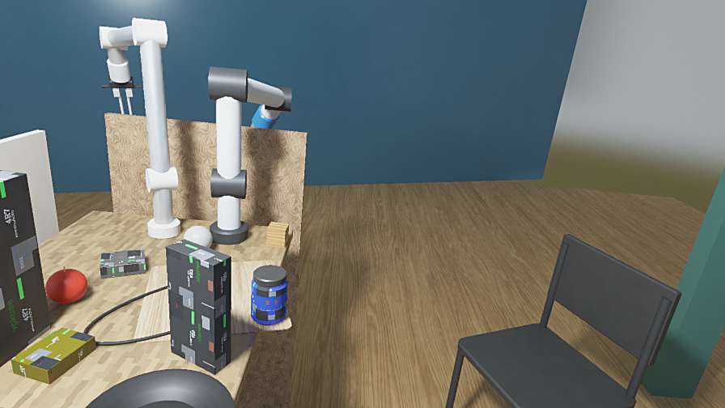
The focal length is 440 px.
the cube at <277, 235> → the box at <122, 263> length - 0.36 meters.
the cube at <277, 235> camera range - 1.15 meters.
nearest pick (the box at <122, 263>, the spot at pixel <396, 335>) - The box at <122, 263>.
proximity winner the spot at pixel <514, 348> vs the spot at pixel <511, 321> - The spot at pixel <514, 348>.
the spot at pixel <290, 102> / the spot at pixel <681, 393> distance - 2.24 meters.
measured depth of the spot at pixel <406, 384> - 2.01 meters.
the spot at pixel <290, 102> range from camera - 1.39 meters.
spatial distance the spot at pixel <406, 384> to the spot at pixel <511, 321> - 0.89 meters.
